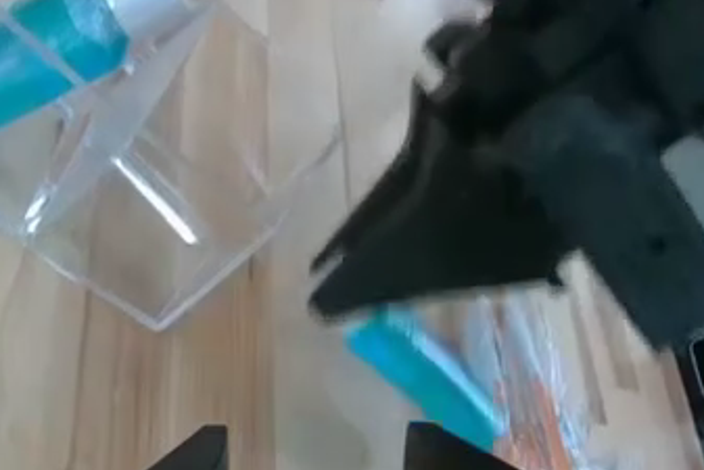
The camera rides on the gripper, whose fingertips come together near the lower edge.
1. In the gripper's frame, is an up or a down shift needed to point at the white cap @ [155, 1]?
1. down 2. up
2
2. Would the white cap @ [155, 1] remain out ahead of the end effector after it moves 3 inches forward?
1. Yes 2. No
1
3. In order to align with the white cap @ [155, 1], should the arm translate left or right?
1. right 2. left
2
